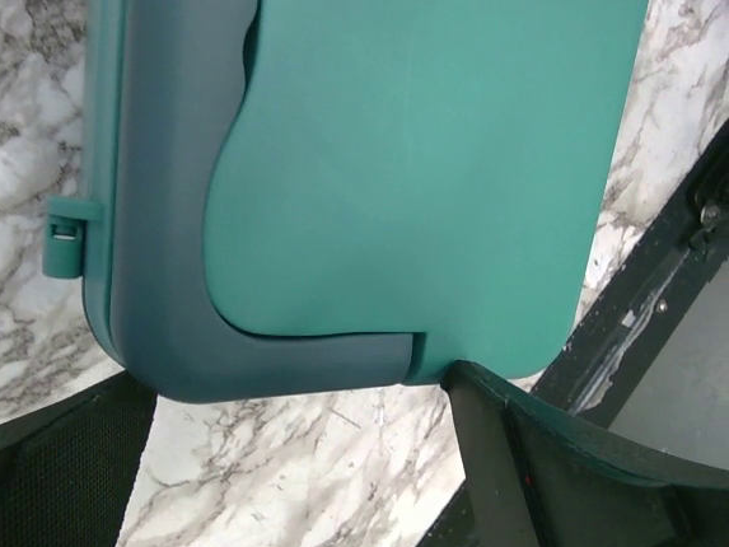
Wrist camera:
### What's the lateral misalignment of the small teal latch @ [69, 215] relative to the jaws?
0.048 m left.

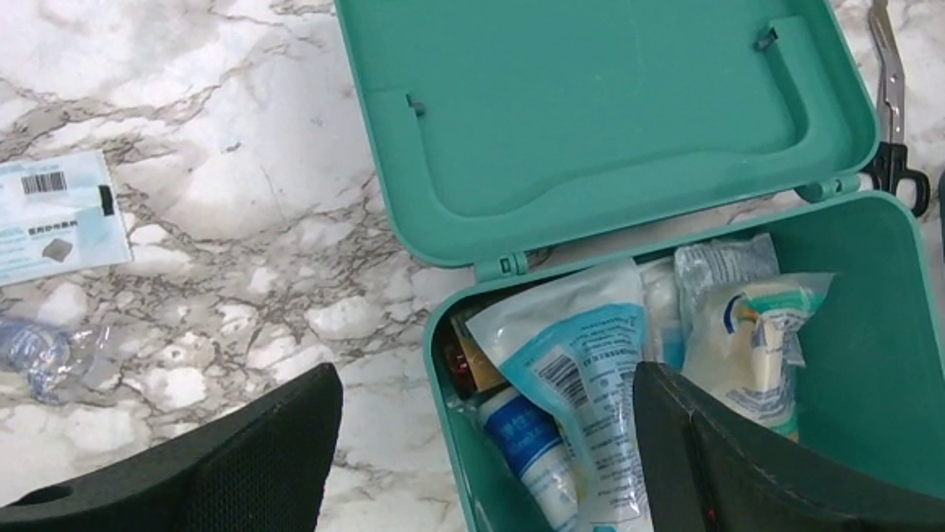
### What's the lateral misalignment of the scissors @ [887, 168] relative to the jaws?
0.246 m right.

